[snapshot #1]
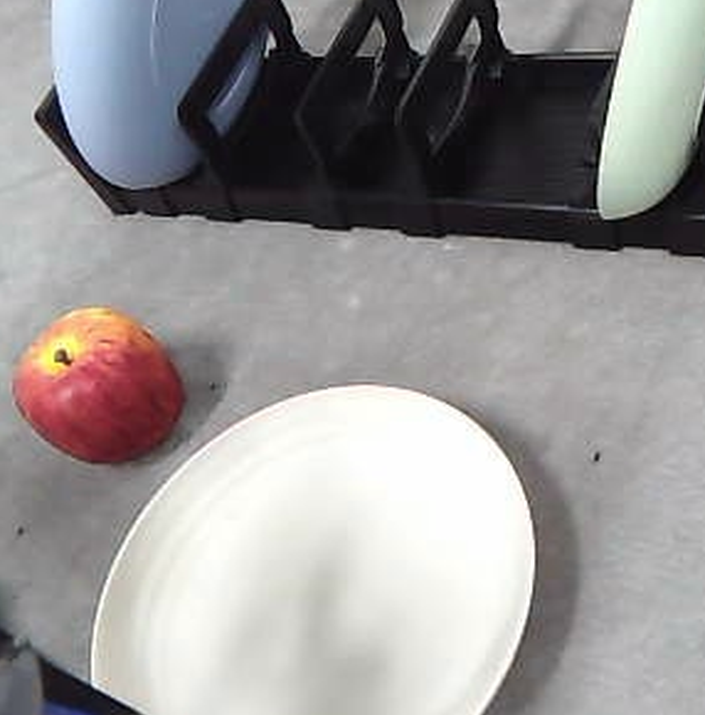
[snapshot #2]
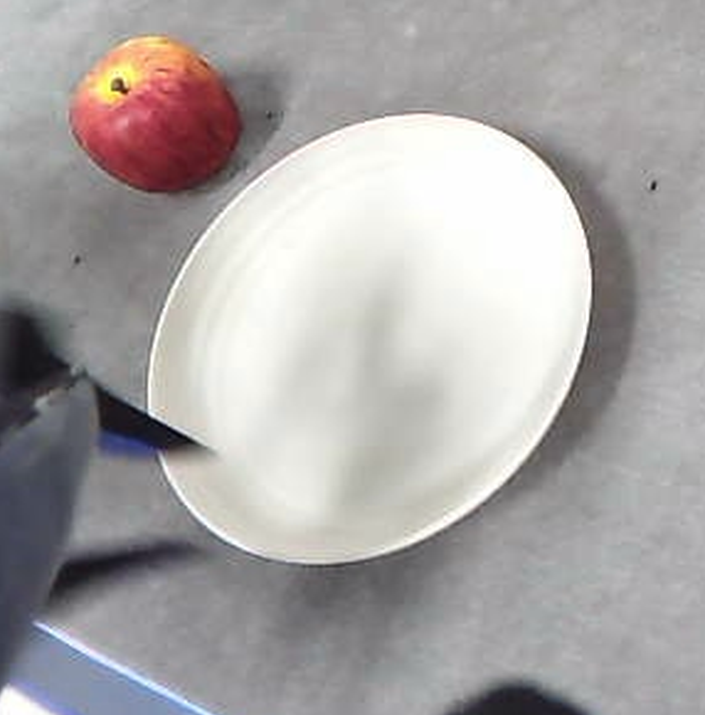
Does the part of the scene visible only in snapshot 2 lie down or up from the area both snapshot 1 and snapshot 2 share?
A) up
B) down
B
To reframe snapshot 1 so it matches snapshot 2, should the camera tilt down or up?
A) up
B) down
B
